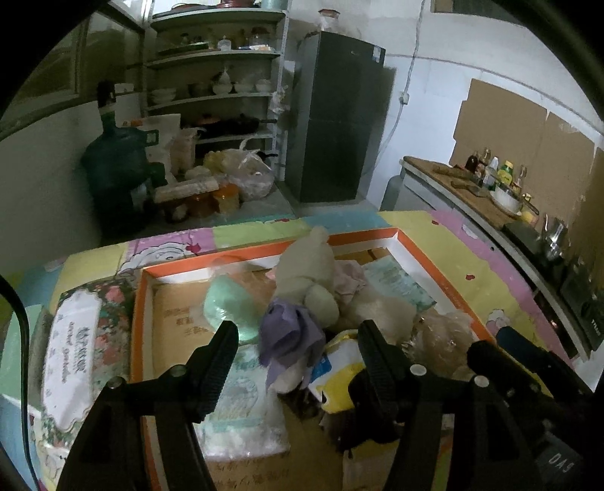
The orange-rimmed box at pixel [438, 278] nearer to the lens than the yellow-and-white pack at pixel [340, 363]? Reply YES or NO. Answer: NO.
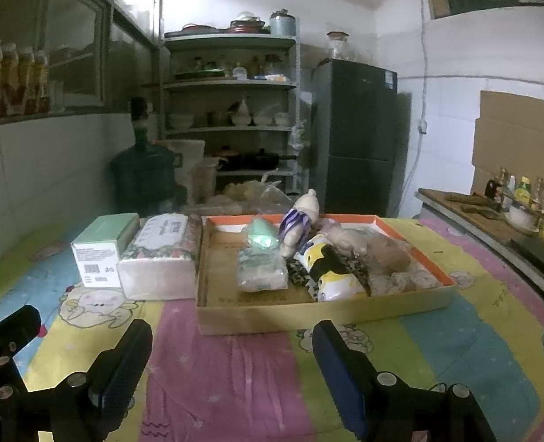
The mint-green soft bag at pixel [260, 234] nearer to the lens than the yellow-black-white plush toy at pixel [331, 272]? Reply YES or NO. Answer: NO.
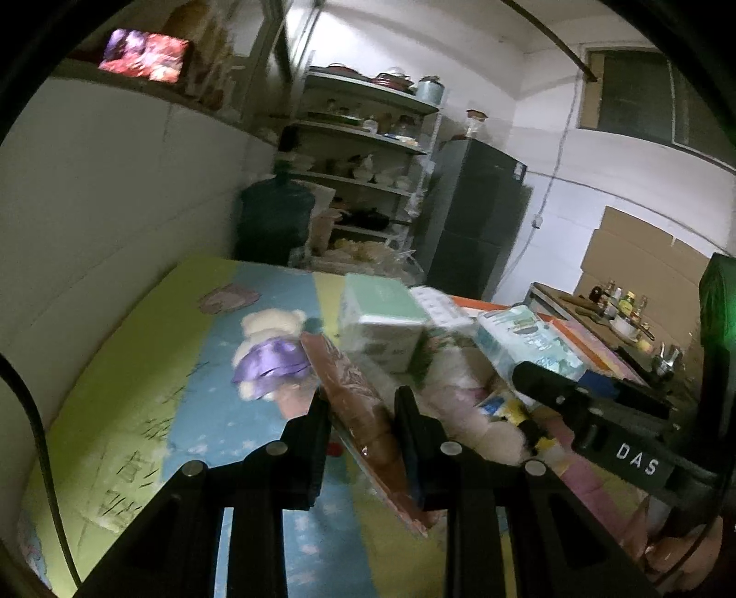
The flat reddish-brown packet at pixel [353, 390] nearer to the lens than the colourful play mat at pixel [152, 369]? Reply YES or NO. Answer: YES.
